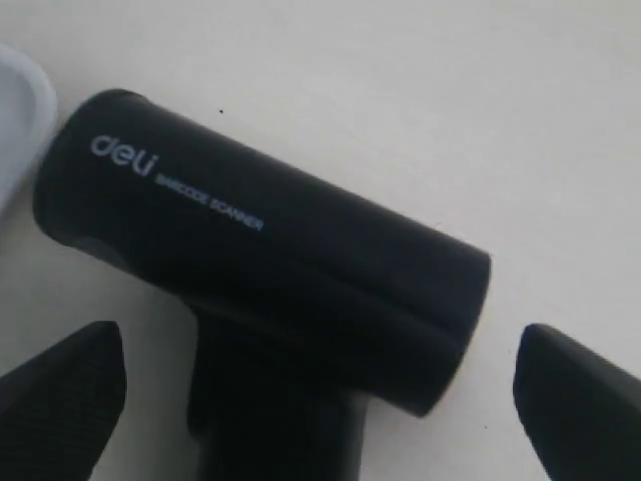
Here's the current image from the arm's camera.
Query: How long would a straight line from pixel (98, 277) to the tray @ (15, 109) be? Report lengths in cm. Format: JSON
Result: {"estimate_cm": 9}
Query: How far is the tray @ (15, 109) from me, looking through this camera? Report lengths in cm. Format: JSON
Result: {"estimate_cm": 21}
Query: Less than 10 cm between the lens and pixel (98, 277)? Format: JSON
Result: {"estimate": false}
Query: Which one is more in the foreground, pixel (485, 315) or pixel (130, 86)? Format: JSON
Result: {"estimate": "pixel (485, 315)"}
Query: I'd like to know the distance between pixel (485, 315) and pixel (571, 234). Report lengths in cm. Format: JSON
Result: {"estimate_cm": 4}
